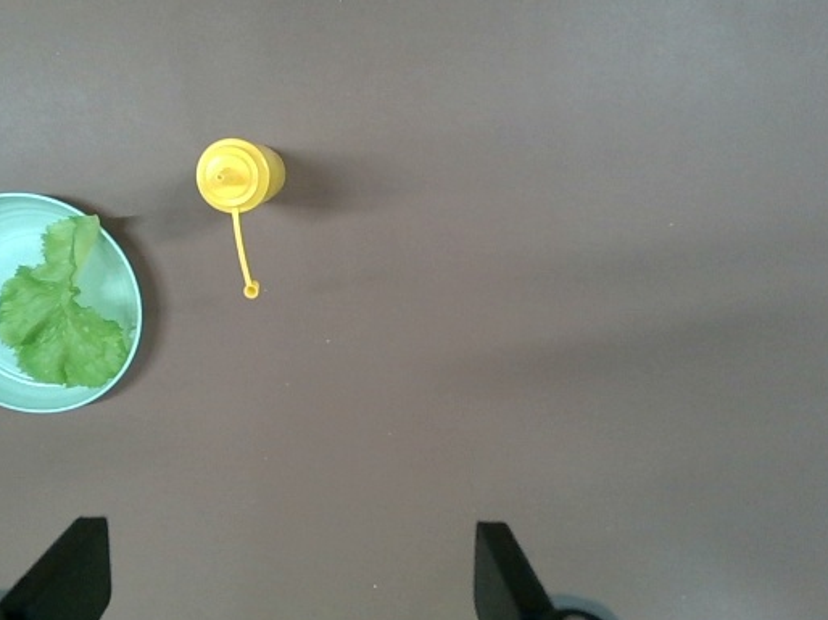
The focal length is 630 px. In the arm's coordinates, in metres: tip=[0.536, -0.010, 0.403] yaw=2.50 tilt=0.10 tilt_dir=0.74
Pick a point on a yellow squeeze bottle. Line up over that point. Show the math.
Yellow squeeze bottle: pixel (240, 176)
Going straight down, the gripper lands at: (330, 280)
Error right in the picture ≈ -0.052 m
Error up in the picture ≈ 0.092 m
Picture right, in the arm's axes = (cos(yaw), sin(yaw)) = (cos(2.50), sin(2.50)) = (-0.801, 0.598)
Picture up, in the arm's axes = (-sin(yaw), cos(yaw)) = (-0.598, -0.801)
Move = error right * picture right + error up * picture up = -0.052 * (-0.801, 0.598) + 0.092 * (-0.598, -0.801) = (-0.013, -0.105) m
Target = tip + move = (0.536, -0.010) + (-0.013, -0.105) = (0.523, -0.115) m
Length of the move = sqrt((-0.013)^2 + (-0.105)^2) = 0.106 m
Lined up before moving (within 0.02 m)? 0.106 >= 0.02, so no
